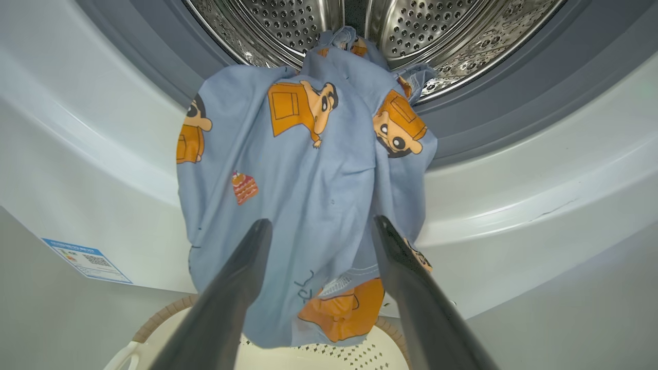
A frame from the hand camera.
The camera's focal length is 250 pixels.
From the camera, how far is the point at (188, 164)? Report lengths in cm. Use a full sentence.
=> The estimated depth of the point at (188, 164) from the camera is 15.1 centimeters.
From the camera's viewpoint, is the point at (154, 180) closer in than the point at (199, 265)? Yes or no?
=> No.
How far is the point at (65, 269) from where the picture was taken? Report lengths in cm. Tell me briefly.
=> The point at (65, 269) sits 38.1 centimeters from the camera.
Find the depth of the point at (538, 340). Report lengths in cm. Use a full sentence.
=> As far as I can tell, the point at (538, 340) is 46.0 centimeters from the camera.
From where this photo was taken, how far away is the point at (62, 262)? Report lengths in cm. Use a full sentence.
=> The estimated depth of the point at (62, 262) from the camera is 38.6 centimeters.
